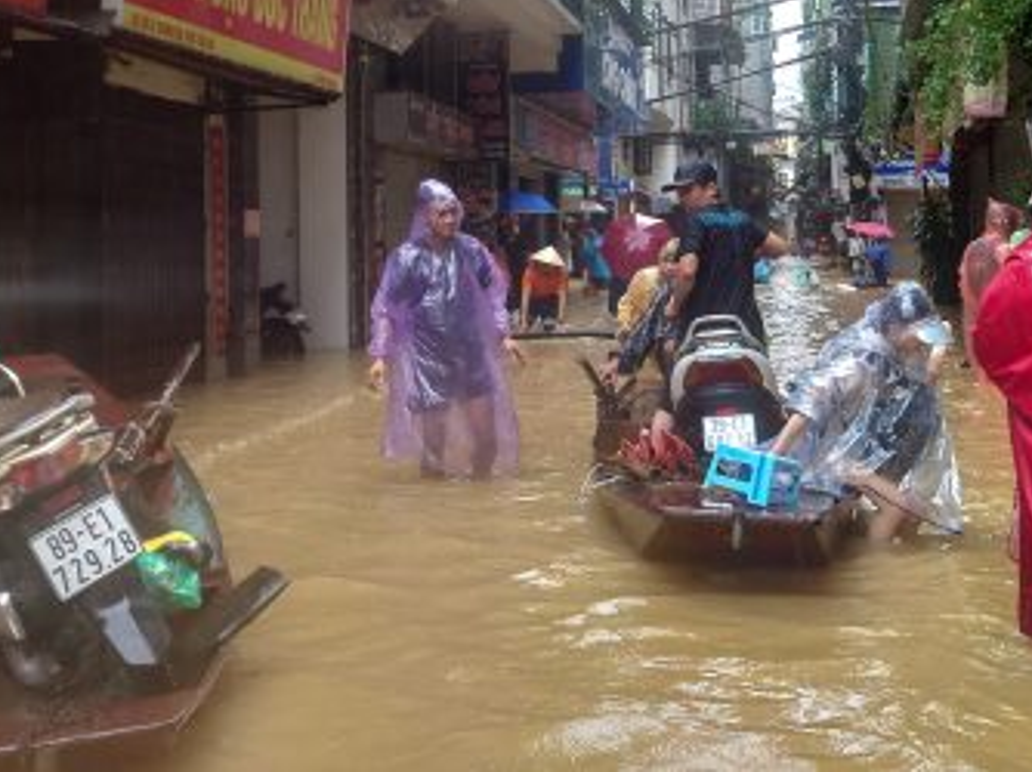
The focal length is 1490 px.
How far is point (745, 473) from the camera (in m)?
5.273
